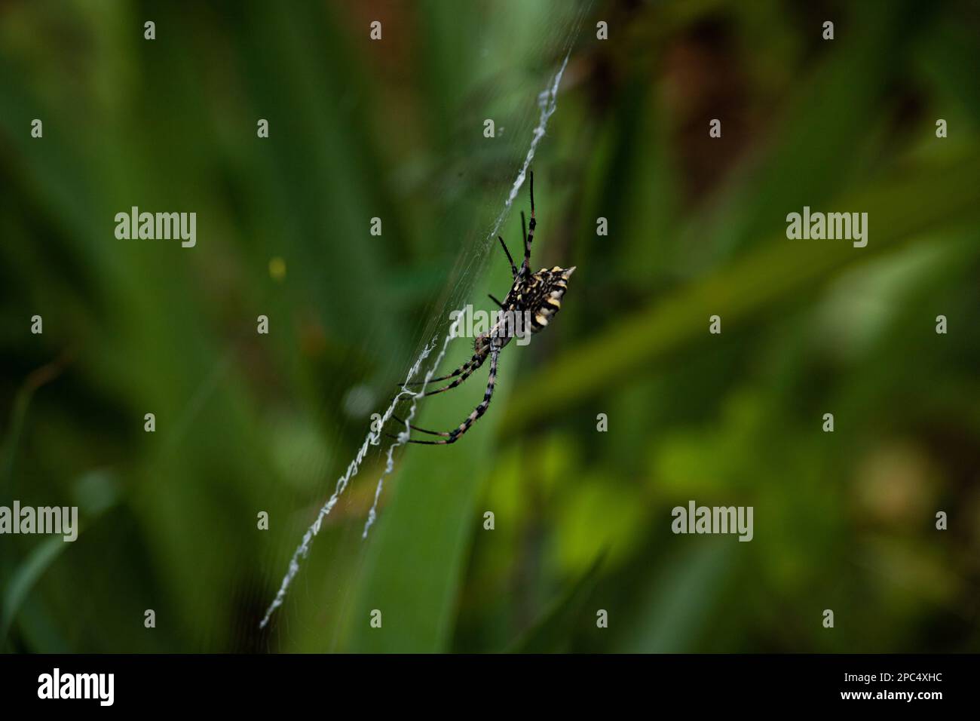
What is the real-world size of the spider at 506,325 at its longest (m)? A rough figure will do.
=> roughly 0.05 m
What's the range from the camera to the spider at 506,325 (m)? A rough figure will do.
=> roughly 0.21 m
